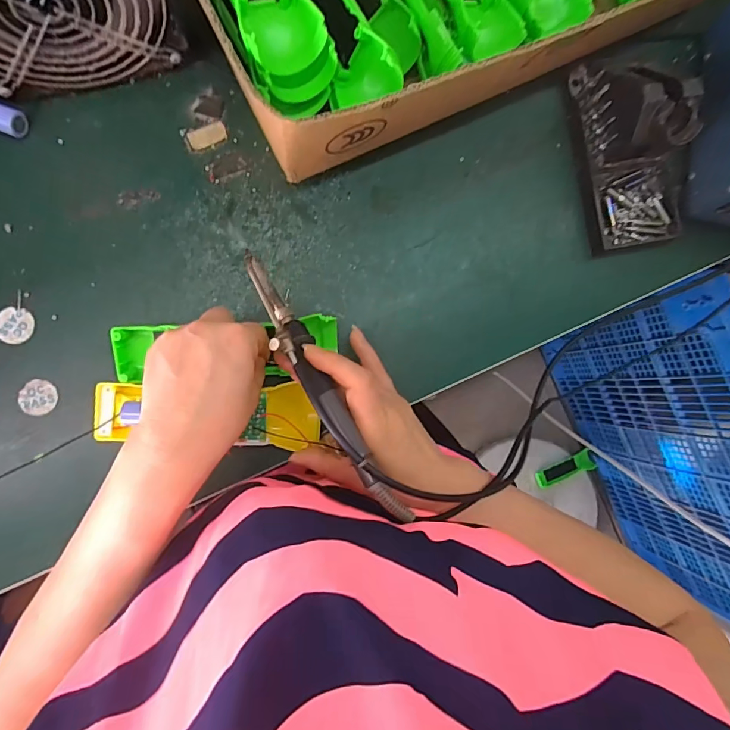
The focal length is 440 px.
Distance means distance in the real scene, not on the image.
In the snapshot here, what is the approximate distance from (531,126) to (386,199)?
145mm

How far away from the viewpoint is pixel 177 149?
1.127 ft

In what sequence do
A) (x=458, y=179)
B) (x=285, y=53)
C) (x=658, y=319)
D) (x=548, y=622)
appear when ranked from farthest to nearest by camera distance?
1. (x=658, y=319)
2. (x=458, y=179)
3. (x=285, y=53)
4. (x=548, y=622)

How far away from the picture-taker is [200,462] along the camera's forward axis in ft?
0.789

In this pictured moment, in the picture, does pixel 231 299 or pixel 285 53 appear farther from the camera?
pixel 231 299

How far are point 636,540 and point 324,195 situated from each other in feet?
3.853

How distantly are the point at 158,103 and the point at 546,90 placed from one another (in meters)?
0.323

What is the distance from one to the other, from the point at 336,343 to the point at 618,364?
74.7 cm

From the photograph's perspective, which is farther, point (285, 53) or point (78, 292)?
point (78, 292)

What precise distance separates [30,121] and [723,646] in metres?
0.613

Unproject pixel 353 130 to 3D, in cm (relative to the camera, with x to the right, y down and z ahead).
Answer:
(-0.8, -16.1, 30.0)

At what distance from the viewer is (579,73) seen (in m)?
0.366

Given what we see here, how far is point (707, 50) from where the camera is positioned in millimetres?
379

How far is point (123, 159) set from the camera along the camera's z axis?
0.340 m

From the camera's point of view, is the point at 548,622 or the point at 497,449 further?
the point at 497,449

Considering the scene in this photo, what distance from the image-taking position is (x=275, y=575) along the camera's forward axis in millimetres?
175

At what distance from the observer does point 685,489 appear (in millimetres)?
846

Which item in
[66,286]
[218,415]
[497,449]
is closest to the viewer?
[218,415]

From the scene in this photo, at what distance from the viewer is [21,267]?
329 mm

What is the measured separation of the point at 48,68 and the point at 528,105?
1.212 ft

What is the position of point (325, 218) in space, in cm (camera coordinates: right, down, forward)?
(-3.2, -12.0, 35.7)

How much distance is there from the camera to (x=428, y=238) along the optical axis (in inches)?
14.47

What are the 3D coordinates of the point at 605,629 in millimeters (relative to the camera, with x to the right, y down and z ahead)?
(104, 114, 189)
